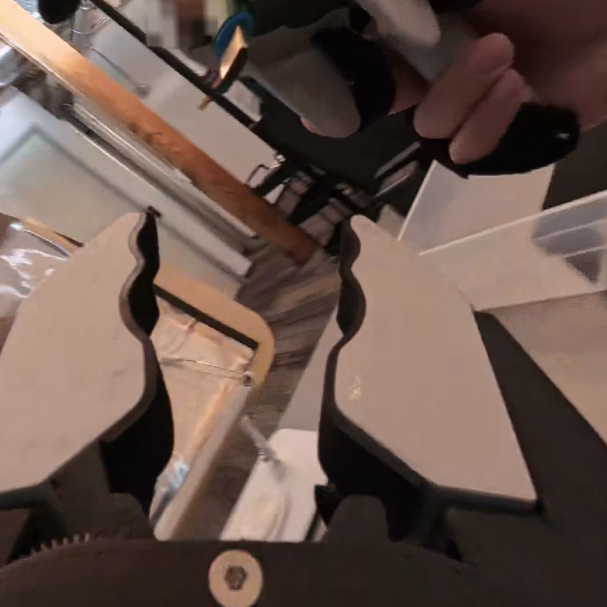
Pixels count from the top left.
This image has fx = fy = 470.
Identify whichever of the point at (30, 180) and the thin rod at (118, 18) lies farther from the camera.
the point at (30, 180)

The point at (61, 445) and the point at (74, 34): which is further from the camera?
the point at (74, 34)

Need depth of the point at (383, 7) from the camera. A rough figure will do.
approx. 13 cm

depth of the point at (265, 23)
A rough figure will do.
approx. 16 cm

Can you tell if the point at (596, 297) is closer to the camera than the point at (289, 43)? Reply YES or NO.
NO

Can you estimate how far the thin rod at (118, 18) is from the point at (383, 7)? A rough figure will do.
approx. 215 cm

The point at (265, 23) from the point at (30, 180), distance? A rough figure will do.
approx. 439 cm

